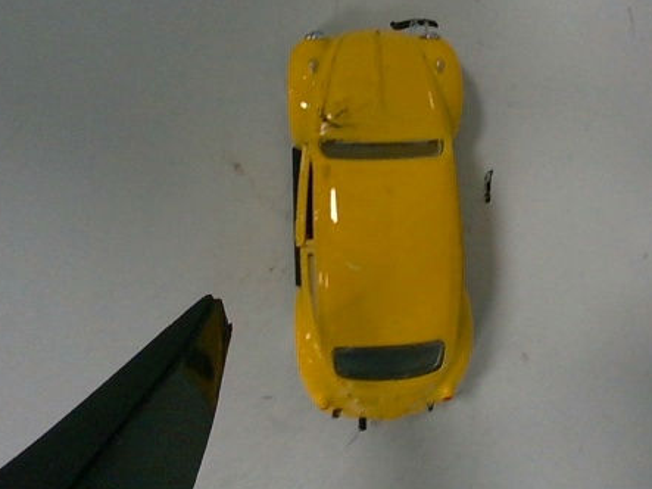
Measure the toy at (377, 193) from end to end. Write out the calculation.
Actual size: about 9.5 cm
Edges: (370, 31), (387, 418)
Apparent size = sqrt((387 - 370)^2 + (418 - 31)^2) = 387 px
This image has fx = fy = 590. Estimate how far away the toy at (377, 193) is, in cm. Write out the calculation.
Distance = focal length * actual size / apparent size = 590 * 9.5 / 387 = 14.5 cm
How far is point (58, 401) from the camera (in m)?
0.153
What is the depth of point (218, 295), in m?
0.164
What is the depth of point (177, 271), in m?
0.161
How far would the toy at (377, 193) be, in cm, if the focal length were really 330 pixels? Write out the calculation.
Distance = focal length * actual size / apparent size = 330 * 9.5 / 387 = 8.1 cm
